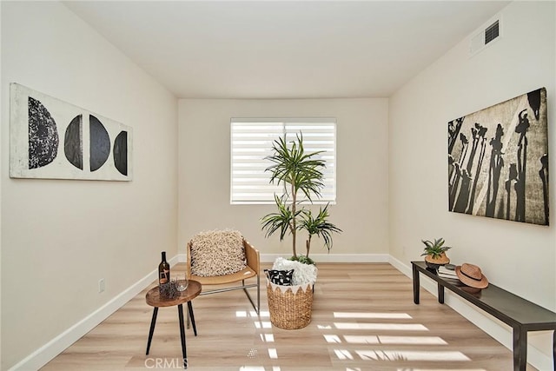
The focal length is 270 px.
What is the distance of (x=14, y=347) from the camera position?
1.71m

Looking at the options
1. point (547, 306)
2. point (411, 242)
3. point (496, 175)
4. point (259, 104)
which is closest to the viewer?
point (547, 306)

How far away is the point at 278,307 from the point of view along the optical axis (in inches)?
93.0

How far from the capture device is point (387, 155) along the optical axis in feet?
14.2

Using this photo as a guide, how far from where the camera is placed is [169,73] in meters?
3.36

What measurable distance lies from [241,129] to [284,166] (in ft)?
5.67

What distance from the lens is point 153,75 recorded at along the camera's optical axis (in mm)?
3434

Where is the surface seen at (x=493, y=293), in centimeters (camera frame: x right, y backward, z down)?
(162, -202, 81)

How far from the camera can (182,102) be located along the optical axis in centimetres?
438

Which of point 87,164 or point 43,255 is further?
point 87,164

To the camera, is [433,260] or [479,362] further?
[433,260]

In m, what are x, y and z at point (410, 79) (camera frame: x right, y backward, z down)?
(1.78, -3.59, -1.42)

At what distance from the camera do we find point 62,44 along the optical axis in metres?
2.10

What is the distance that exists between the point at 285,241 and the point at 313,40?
2.95 metres

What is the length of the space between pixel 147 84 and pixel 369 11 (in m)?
2.69

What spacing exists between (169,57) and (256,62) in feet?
3.12

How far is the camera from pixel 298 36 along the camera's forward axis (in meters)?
2.51

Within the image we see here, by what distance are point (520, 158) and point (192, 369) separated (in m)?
2.78

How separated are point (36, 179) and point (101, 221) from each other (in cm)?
75

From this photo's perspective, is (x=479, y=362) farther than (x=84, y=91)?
No

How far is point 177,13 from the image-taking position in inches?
85.4

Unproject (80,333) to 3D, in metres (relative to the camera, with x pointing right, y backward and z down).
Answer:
(-1.65, -2.24, 1.24)

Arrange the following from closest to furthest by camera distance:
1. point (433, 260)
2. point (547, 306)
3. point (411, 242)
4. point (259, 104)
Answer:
point (547, 306) < point (433, 260) < point (411, 242) < point (259, 104)
